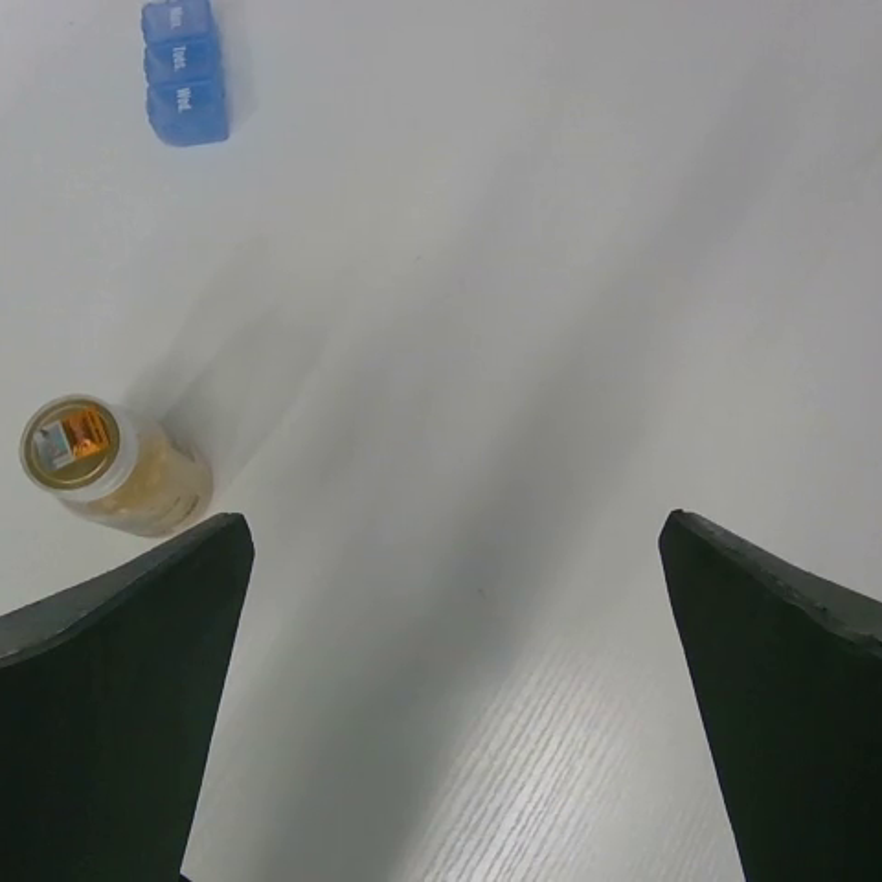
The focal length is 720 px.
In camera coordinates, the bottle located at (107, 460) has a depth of 27.0 cm.
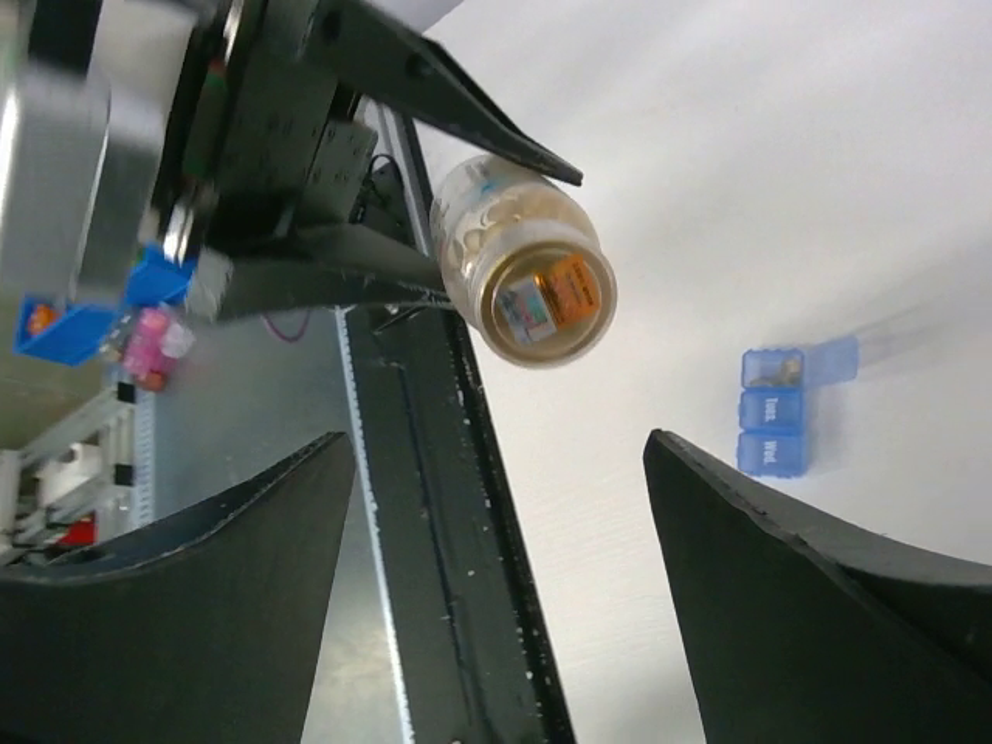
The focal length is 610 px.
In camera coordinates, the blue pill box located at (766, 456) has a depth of 38.9 cm.
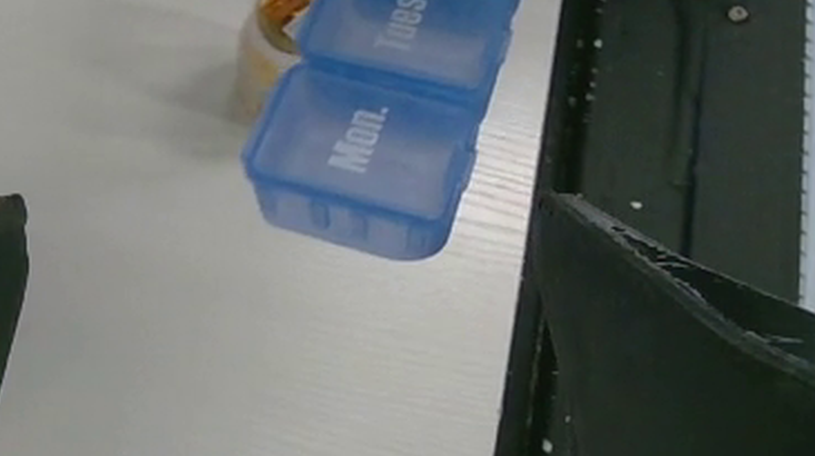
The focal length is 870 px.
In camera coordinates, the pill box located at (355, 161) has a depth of 16.5 cm.
